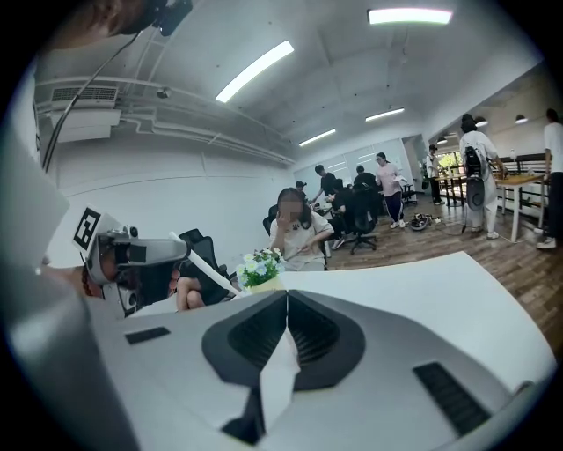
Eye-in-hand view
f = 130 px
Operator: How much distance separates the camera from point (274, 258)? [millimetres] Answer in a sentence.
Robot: Point (274, 258) has a depth from the camera of 450 millimetres.
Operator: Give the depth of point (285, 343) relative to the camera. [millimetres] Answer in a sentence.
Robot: Measured from the camera, point (285, 343) is 261 millimetres away.
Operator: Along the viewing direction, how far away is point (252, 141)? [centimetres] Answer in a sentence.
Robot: The camera sees point (252, 141) at a depth of 343.1 centimetres.
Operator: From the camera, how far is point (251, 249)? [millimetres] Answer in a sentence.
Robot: The camera is separated from point (251, 249) by 3089 millimetres.
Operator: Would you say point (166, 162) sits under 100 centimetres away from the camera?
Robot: nope
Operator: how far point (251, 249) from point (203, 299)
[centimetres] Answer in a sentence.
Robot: The distance of point (251, 249) from point (203, 299) is about 201.1 centimetres.
